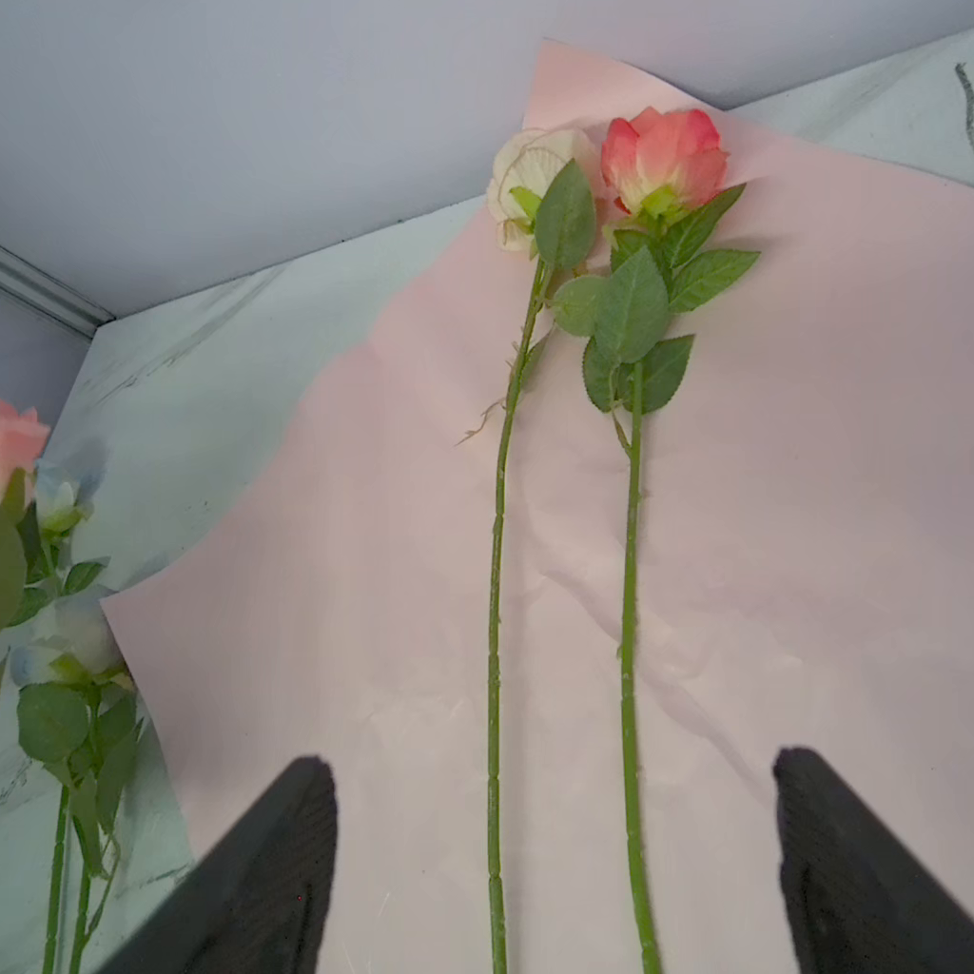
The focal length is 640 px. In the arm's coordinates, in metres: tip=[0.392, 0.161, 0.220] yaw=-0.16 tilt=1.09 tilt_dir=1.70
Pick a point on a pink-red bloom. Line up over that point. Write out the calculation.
Pink-red bloom: pixel (661, 153)
Going straight down, the gripper lands at: (785, 814)
Gap right in the picture ≈ 0.003 m
Gap up in the picture ≈ 0.285 m
Picture right, in the arm's axes = (cos(yaw), sin(yaw)) = (cos(-0.16), sin(-0.16)) = (0.987, -0.159)
Picture up, in the arm's axes = (-sin(yaw), cos(yaw)) = (0.159, 0.987)
Move = gap right · picture right + gap up · picture up = 0.003 · (0.987, -0.159) + 0.285 · (0.159, 0.987) = (0.048, 0.281) m
New position = tip + move = (0.392, 0.161) + (0.048, 0.281) = (0.440, 0.442) m
Length of the move = √(0.048² + 0.281²) = 0.285 m
Lined up before the move (within 0.02 m)? 0.285 ≥ 0.02, so no
